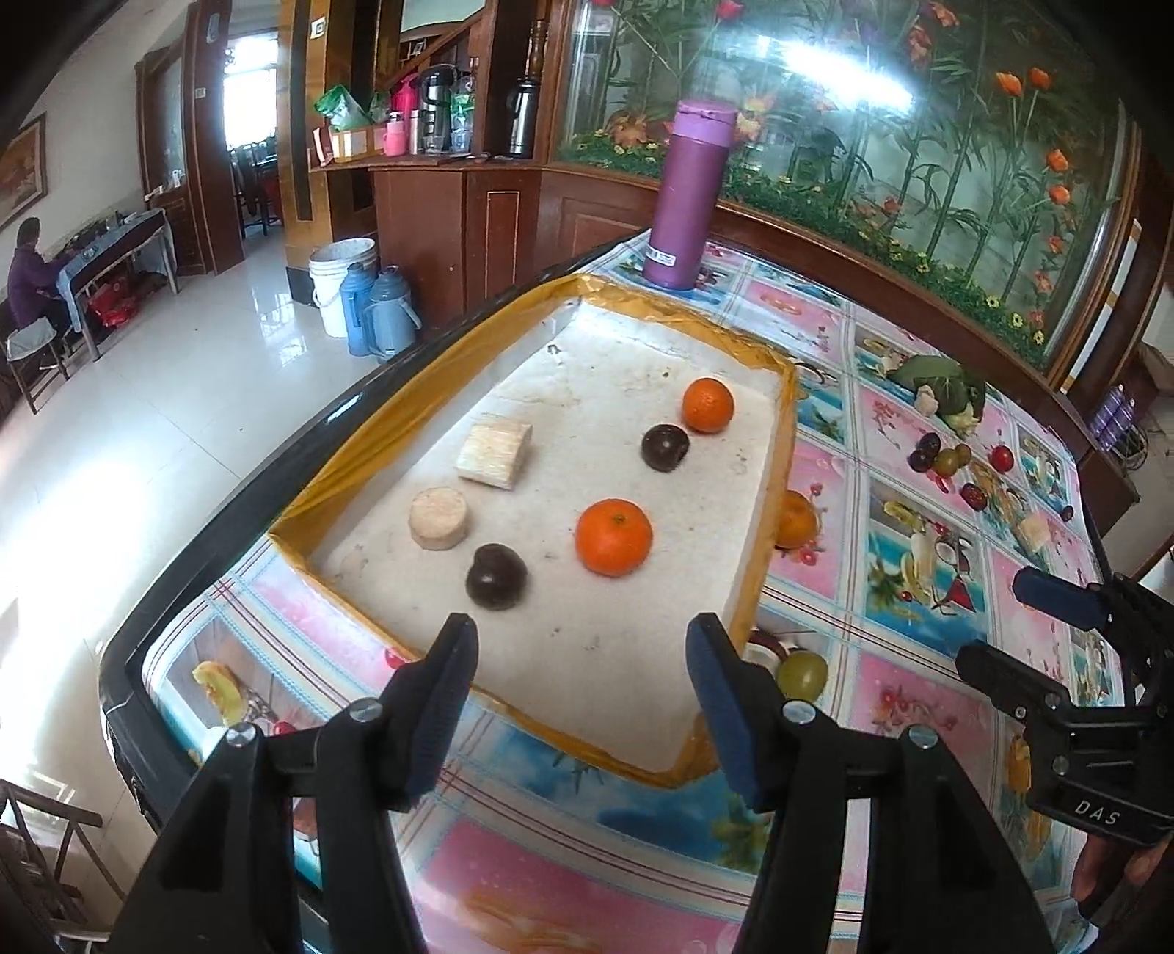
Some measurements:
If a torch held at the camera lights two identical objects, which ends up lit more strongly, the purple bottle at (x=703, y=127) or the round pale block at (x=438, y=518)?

The round pale block.

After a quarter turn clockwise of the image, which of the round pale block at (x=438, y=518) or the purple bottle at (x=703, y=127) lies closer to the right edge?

The purple bottle.

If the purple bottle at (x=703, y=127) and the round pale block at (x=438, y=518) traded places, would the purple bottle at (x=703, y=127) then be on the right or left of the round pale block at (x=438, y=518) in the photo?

Left.

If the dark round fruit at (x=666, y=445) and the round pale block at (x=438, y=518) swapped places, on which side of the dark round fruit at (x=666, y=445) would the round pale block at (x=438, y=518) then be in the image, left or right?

Right.

